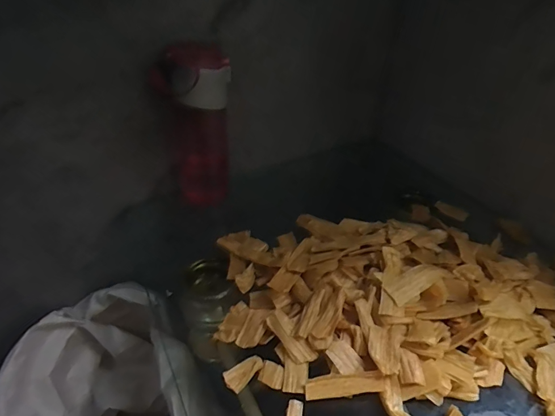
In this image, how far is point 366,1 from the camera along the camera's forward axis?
2.023 ft

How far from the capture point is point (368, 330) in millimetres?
384

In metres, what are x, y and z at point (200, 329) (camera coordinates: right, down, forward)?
(-0.099, 0.156, 0.494)

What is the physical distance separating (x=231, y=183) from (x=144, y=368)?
346mm

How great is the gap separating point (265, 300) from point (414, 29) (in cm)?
51.9

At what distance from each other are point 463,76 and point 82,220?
1.979 feet

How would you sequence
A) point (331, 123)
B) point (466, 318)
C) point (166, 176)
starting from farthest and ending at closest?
point (331, 123) > point (166, 176) > point (466, 318)

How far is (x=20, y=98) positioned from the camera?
0.377m

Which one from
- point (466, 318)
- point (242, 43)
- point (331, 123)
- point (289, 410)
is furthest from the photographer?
point (331, 123)

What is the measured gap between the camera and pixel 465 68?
557 mm

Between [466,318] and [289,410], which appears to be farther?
[466,318]

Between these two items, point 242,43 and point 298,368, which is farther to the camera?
point 242,43

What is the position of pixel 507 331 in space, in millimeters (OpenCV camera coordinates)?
(231, 125, 387)

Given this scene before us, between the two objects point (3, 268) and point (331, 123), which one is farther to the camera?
point (331, 123)

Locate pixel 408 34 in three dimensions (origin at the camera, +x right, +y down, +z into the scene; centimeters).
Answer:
(22.1, -29.4, 65.1)

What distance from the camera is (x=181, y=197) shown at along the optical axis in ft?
1.989

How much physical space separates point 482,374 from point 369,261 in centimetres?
15.3

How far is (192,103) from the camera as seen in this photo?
0.465 metres

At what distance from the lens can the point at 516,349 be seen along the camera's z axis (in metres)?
0.387

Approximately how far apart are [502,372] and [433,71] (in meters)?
0.435

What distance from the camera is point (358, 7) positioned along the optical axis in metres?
0.615

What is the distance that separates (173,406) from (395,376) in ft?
0.857

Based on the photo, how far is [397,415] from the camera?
1.092 feet
